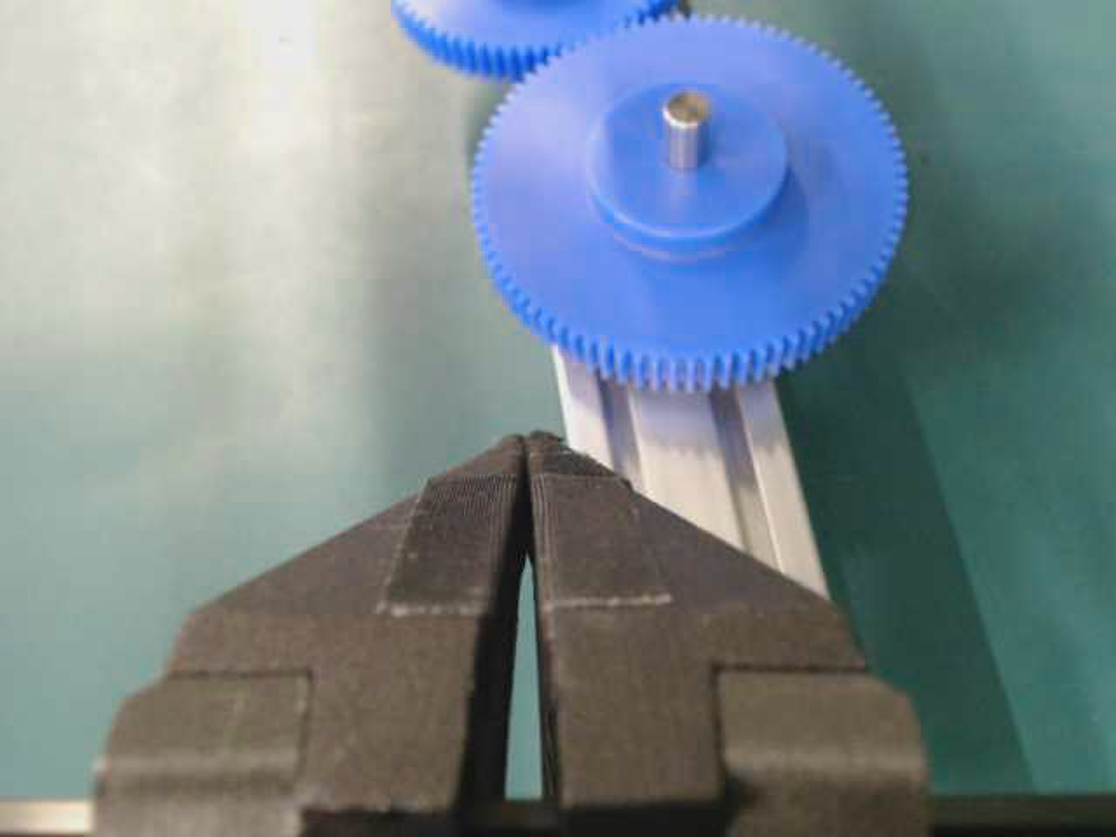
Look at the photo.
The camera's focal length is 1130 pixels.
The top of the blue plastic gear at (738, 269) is 63 mm above the table.
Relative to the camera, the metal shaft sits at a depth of 287 mm.
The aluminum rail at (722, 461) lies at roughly 309 mm from the camera.
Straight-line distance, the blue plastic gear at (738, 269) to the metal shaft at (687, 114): 42 mm.
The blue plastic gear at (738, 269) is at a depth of 300 mm.
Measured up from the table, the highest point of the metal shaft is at 81 mm.
